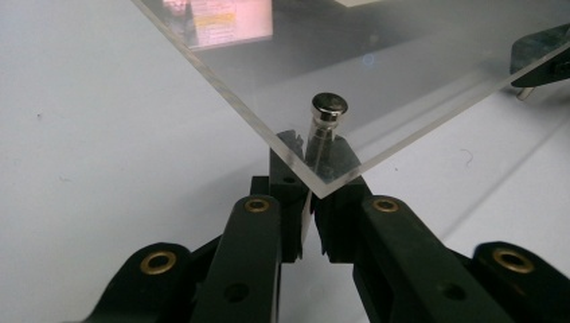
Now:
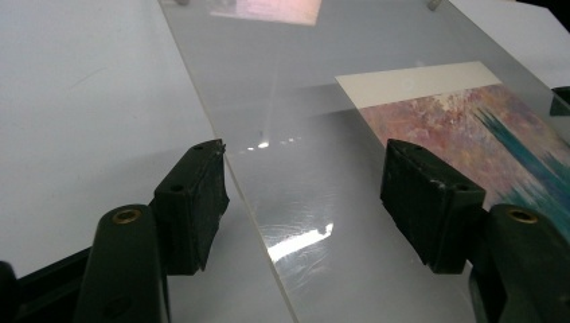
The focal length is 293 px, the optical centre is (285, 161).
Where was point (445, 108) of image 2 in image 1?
out of view
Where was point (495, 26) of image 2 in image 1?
out of view
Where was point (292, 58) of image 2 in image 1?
out of view
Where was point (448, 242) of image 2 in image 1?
on the gripper
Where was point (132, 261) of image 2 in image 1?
on the gripper
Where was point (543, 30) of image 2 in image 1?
out of view
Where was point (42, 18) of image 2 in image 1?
out of view
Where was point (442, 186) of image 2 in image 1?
on the gripper
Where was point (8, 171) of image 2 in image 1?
out of view
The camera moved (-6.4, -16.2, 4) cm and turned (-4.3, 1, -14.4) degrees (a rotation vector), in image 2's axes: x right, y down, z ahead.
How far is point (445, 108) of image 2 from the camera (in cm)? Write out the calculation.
In image 1: out of view, so can't triangulate
Depth: about 15.5 cm
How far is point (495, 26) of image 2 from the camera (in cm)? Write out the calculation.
In image 1: out of view, so can't triangulate
Depth: about 30.0 cm
